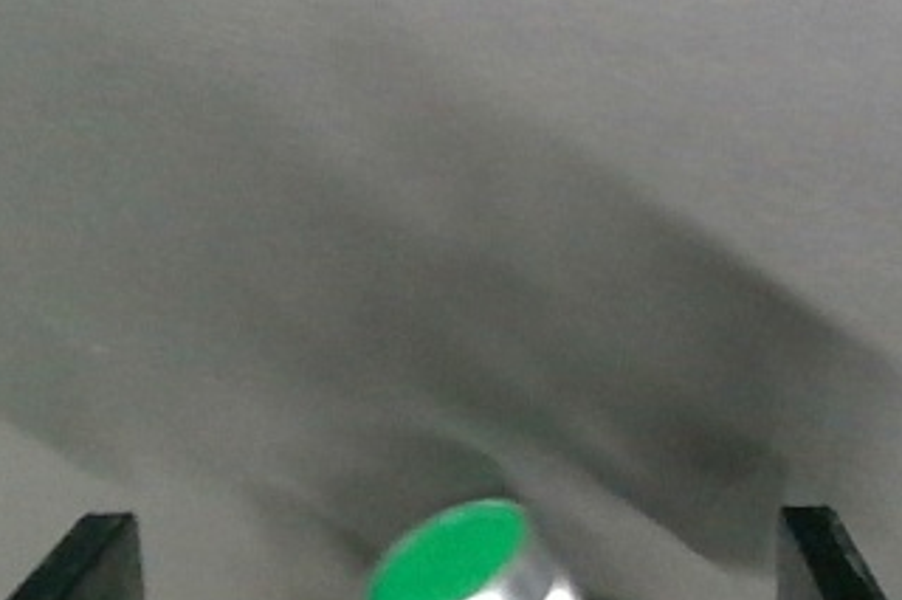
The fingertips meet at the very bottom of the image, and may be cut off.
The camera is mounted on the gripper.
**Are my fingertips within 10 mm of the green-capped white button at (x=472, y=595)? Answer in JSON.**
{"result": false}

